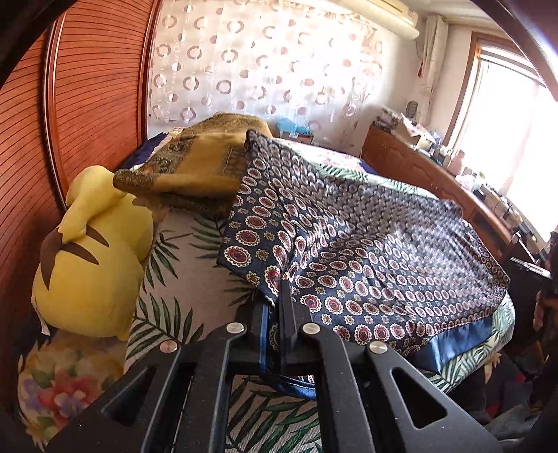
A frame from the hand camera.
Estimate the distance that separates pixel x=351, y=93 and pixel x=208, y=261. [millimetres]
2183

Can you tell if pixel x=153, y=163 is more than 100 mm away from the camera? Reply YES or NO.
YES.

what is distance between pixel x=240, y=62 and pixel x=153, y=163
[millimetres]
1827

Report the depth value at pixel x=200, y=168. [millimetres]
237

